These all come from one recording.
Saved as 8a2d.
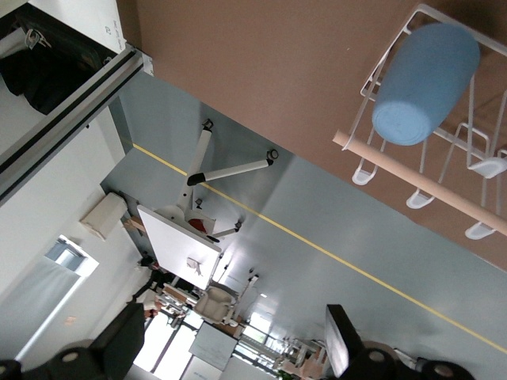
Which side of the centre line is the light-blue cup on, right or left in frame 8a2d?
right
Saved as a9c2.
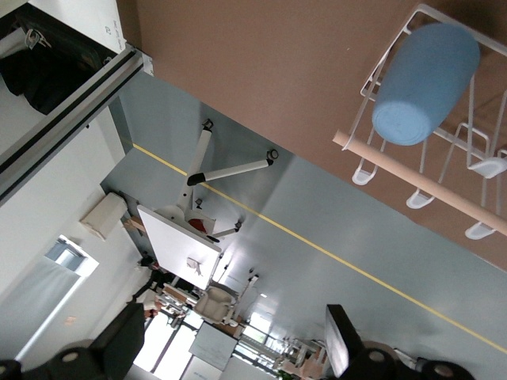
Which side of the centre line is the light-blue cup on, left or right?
right
